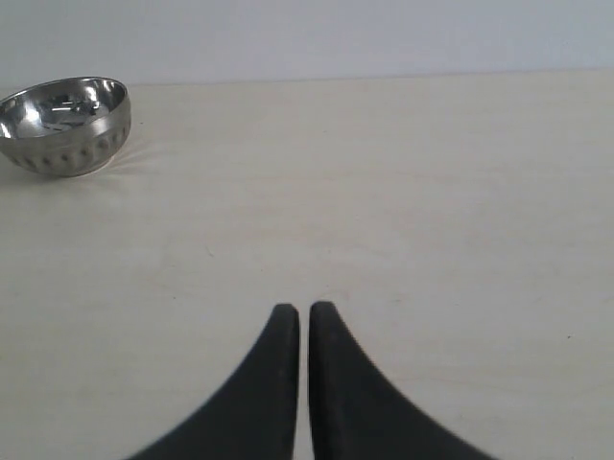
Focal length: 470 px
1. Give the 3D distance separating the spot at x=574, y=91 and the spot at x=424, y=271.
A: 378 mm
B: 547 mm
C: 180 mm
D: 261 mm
A
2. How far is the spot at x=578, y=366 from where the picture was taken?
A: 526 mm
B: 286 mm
B
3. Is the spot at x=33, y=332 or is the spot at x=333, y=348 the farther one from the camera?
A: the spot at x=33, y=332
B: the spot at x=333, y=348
A
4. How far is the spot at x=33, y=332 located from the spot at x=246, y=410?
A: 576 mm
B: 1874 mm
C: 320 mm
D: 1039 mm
C
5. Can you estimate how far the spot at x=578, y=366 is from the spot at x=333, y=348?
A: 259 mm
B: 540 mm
A
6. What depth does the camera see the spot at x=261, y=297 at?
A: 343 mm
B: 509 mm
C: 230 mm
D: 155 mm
A
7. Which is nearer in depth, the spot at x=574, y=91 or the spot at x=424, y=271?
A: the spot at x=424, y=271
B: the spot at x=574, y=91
A
